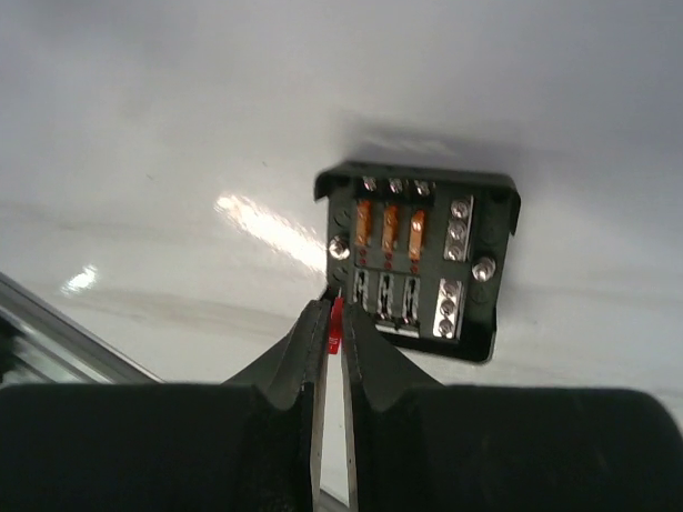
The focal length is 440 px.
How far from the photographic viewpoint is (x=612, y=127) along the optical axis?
18.1 centimetres

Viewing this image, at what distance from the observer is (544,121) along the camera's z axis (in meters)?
0.188

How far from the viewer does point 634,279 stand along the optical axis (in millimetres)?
200

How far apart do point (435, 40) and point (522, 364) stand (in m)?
0.168

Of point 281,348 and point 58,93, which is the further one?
point 58,93

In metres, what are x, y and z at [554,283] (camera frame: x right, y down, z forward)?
(0.104, 0.014, 0.212)

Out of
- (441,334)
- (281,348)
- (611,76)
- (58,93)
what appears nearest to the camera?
(281,348)

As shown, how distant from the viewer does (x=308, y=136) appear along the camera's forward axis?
0.729 feet

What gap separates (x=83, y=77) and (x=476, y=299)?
0.821 feet

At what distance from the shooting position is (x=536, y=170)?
0.196 metres

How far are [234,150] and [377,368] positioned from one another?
18.3 centimetres

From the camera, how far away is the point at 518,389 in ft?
0.107

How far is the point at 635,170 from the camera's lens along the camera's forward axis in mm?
184

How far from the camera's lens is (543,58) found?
0.179 m

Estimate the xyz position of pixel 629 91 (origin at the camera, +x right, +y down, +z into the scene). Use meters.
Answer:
(0.117, -0.067, 0.175)

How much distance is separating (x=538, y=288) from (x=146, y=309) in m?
0.251

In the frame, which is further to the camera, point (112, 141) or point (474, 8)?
point (112, 141)

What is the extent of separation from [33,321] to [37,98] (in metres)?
0.180

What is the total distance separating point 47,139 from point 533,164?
0.940 feet

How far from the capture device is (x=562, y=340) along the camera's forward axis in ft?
0.724

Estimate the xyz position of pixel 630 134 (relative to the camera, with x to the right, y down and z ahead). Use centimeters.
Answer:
(12.1, -5.1, 18.0)

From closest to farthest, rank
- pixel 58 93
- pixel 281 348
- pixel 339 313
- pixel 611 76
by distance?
pixel 281 348 < pixel 339 313 < pixel 611 76 < pixel 58 93
